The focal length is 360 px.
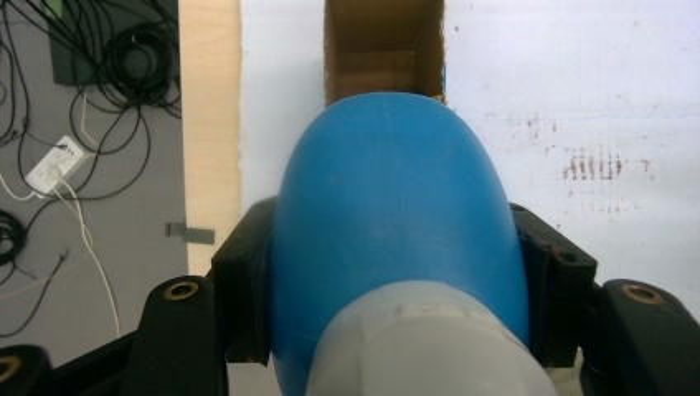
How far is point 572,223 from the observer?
467mm

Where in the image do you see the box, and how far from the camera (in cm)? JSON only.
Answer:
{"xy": [383, 45], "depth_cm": 42.9}

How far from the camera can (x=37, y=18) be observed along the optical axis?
1.18 meters

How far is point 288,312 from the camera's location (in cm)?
7.5

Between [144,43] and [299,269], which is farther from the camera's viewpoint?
[144,43]

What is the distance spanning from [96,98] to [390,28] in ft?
4.04

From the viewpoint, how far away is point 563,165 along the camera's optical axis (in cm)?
46.0

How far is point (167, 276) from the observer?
1249 millimetres

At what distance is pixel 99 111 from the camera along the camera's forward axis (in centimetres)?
120.9

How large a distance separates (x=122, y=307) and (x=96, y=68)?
0.82 m

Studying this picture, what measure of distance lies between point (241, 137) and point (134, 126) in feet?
3.11

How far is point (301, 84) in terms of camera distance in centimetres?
47.0

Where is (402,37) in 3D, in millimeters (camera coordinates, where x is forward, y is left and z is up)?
(403, -58, 182)

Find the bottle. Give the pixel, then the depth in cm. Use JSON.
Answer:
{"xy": [388, 215], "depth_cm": 7.3}

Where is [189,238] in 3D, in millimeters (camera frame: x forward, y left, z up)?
(512, 231, -57)

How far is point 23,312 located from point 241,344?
171.6cm

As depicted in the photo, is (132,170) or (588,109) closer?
(588,109)

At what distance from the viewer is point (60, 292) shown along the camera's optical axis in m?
1.28
